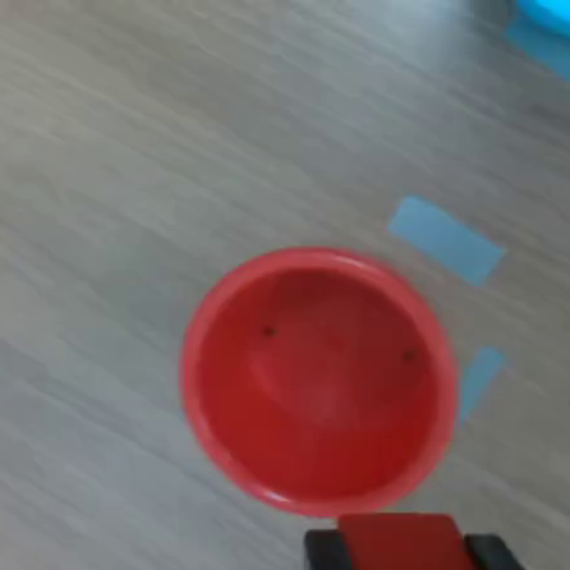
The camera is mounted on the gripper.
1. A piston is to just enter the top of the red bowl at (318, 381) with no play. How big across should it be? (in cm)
~9 centimetres
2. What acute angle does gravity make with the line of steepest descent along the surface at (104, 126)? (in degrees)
~90 degrees
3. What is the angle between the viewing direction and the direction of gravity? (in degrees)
~16 degrees
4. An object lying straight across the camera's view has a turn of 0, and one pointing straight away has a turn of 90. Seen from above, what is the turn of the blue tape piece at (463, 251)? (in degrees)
~33 degrees
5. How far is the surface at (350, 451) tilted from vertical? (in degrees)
~2 degrees
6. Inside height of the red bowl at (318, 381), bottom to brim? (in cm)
~7 centimetres
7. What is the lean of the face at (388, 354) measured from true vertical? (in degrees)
~78 degrees
